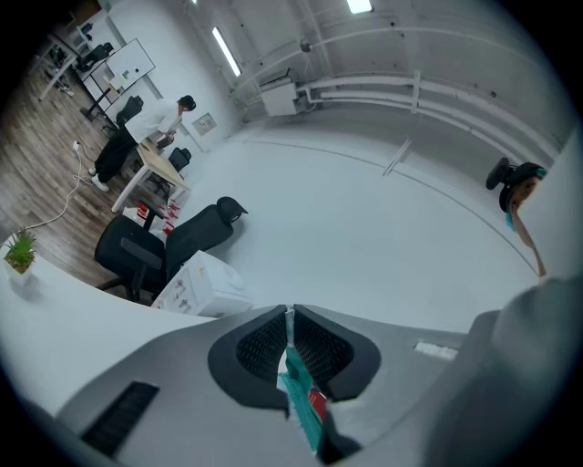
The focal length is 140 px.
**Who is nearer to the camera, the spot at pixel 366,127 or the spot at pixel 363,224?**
the spot at pixel 363,224

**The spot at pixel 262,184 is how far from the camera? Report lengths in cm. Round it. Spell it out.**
one hundred thirty-four centimetres

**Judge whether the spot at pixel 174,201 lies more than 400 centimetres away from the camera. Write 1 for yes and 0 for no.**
0

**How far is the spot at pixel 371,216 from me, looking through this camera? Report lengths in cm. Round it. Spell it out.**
seventy-seven centimetres

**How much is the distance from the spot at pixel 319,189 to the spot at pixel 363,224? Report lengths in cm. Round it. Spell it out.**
forty-six centimetres

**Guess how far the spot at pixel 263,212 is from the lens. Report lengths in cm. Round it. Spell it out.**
one hundred eleven centimetres

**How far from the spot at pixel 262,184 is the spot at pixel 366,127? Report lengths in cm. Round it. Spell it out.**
one hundred fifty-eight centimetres

